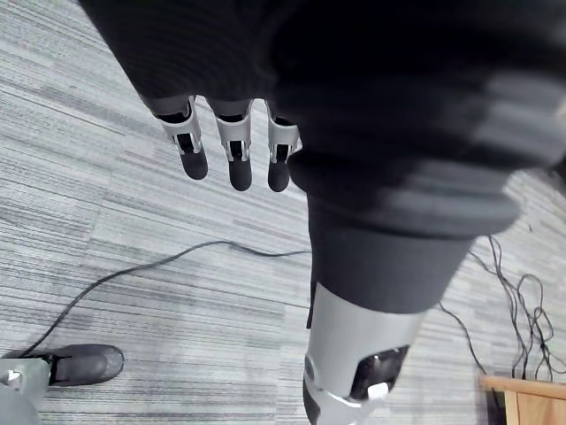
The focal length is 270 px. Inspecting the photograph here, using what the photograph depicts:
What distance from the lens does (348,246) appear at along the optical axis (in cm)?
6.7

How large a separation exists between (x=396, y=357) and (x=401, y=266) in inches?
1.49

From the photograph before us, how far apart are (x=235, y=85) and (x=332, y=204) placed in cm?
4.9

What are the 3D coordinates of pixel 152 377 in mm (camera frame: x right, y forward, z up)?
(-281, 550, -320)

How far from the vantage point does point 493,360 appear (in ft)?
3.63

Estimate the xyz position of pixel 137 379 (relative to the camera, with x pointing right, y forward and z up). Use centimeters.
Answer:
(-30.5, 53.8, -31.7)

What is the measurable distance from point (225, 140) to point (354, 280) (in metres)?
0.12

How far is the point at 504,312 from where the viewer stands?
124.4 cm

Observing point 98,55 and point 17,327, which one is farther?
point 98,55

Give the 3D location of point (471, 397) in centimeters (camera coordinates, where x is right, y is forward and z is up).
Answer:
(67.4, 99.0, -65.4)

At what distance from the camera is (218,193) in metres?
0.72

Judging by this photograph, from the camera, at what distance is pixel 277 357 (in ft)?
2.21

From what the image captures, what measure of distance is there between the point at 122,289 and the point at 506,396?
126.2 centimetres

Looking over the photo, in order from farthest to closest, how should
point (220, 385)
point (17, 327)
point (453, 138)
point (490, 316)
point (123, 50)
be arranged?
point (490, 316) > point (220, 385) > point (17, 327) > point (123, 50) > point (453, 138)

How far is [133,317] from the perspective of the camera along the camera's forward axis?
1.834ft

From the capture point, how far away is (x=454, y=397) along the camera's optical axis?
0.94 metres

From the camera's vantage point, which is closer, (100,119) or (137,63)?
(137,63)

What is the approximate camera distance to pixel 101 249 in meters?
0.57

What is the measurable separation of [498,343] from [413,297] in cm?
147.8

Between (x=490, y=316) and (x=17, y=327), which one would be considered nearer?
(x=17, y=327)

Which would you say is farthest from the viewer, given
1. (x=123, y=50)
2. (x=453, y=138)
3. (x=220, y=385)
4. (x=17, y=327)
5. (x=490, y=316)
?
(x=490, y=316)

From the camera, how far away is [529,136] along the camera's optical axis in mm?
49

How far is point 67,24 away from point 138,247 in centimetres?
58.3
